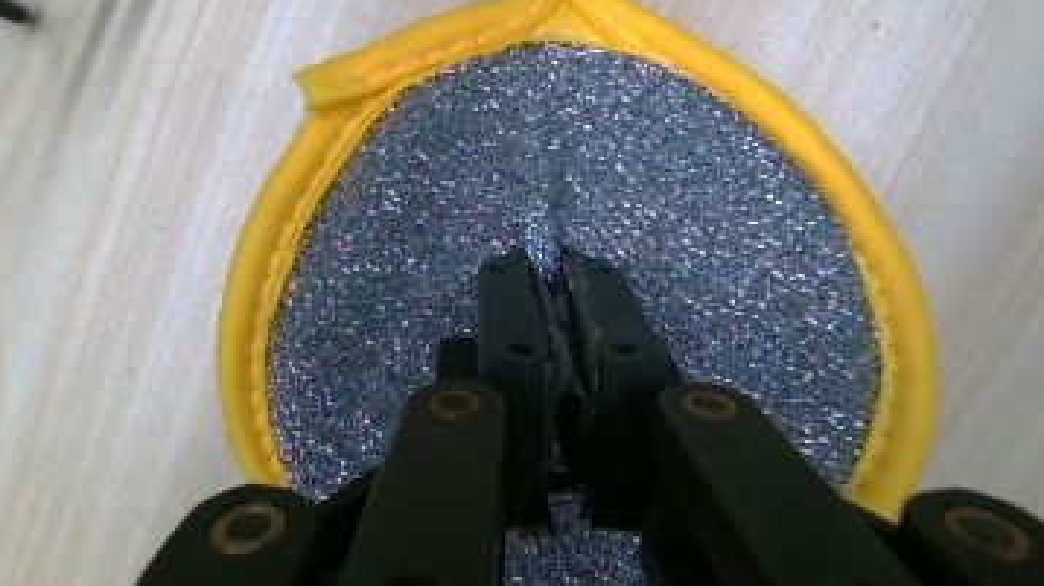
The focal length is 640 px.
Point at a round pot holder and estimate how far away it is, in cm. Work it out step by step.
Pixel: (538, 123)
Endpoints: (256, 204), (888, 227)
Span in the image = √((888 − 256)² + (227 − 204)²) = 632 px
Real span ≈ 9.9 cm
Depth = focal length × real span / span in the image = 640 × 9.9 / 632 = 10.0 cm
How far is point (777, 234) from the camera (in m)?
0.097
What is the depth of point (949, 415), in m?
0.124
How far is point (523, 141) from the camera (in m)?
0.099
